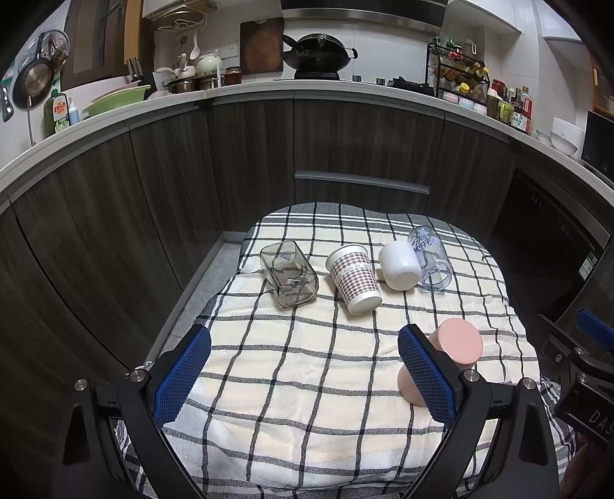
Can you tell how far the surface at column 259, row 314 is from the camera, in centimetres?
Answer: The surface at column 259, row 314 sits about 33.9 centimetres away.
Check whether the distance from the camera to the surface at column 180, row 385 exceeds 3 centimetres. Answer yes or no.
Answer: yes
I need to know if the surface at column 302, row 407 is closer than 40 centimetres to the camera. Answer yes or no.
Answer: yes
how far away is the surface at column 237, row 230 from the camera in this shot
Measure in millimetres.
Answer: It's roughly 1182 millimetres from the lens.
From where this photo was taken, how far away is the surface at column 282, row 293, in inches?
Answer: Depth: 12.8 inches.
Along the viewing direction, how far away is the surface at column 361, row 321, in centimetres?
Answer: Its depth is about 33.7 centimetres.
